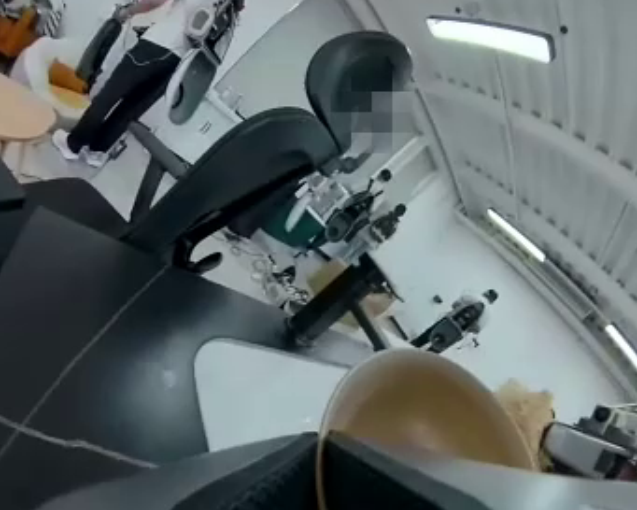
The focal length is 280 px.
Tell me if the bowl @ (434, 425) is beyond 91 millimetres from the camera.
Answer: Yes
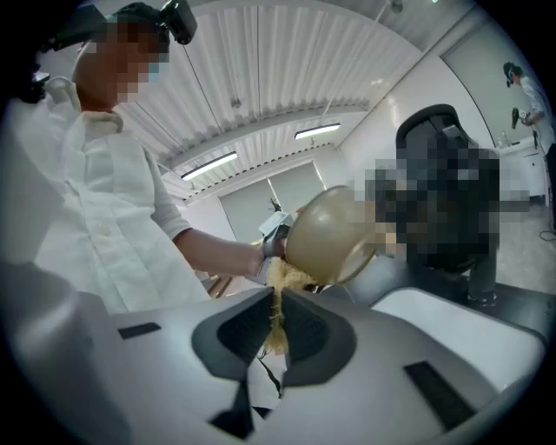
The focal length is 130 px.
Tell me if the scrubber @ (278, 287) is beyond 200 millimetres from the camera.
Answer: No
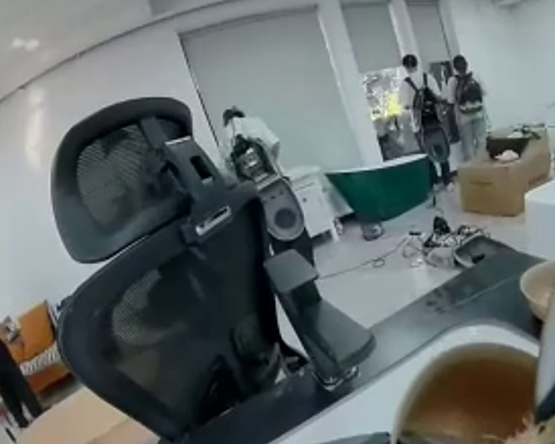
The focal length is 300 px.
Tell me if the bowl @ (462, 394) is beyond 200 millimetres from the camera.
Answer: No
